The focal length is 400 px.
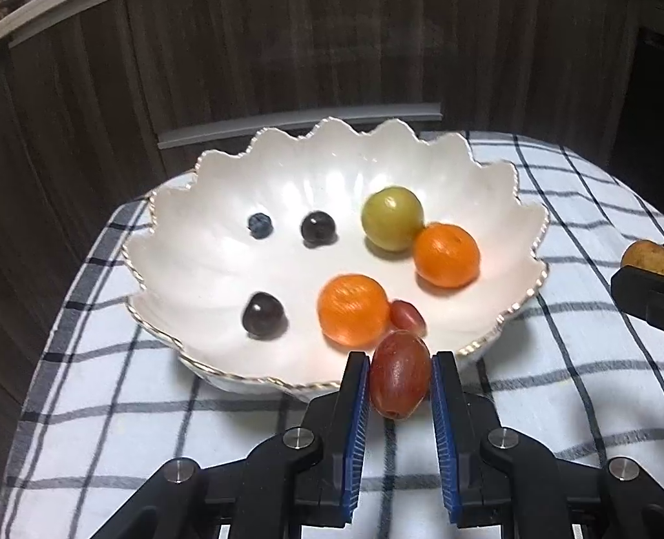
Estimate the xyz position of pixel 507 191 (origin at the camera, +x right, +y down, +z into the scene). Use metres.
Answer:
(0.131, -0.059, 0.274)

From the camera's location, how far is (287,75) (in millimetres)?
679

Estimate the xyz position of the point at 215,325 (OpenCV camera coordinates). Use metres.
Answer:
(-0.079, 0.037, 0.259)

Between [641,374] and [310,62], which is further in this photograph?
[310,62]

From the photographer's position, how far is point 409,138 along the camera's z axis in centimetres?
34.9

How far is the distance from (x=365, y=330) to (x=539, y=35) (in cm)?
70.6

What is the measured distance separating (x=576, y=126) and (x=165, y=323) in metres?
0.87

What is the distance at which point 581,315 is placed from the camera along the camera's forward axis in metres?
0.24

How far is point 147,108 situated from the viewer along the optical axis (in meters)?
0.71

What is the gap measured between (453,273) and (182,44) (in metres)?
0.68

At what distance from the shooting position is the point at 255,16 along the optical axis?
0.60 m

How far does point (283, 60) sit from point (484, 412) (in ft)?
2.36

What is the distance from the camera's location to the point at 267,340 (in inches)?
10.09

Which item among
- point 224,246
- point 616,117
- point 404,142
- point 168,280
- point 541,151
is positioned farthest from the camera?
point 616,117

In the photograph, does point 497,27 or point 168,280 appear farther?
point 497,27

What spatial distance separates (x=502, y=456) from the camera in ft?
0.22

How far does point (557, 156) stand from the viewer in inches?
15.93

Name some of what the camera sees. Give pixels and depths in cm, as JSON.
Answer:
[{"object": "red grape", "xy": [400, 373], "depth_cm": 11.4}]
